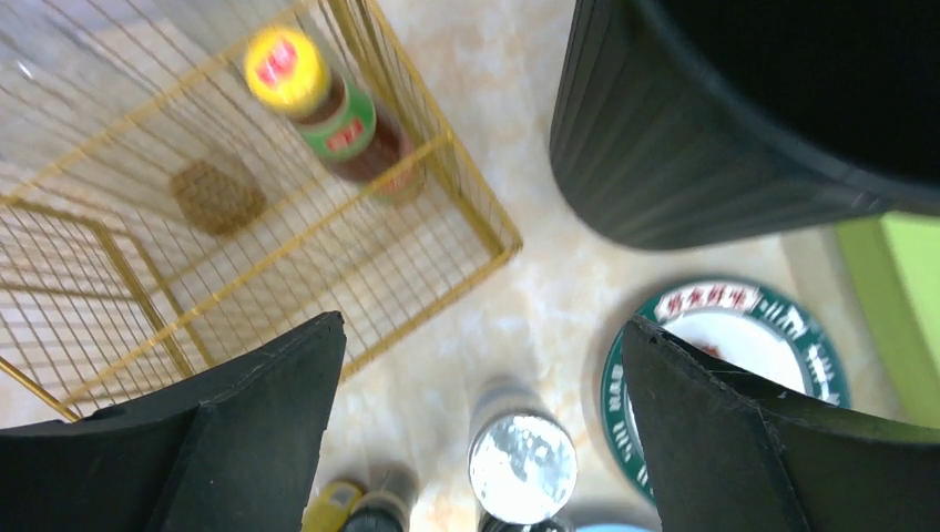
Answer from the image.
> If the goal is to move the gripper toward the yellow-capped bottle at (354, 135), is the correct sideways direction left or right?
Left.
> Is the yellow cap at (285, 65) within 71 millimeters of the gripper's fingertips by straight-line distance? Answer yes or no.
No.
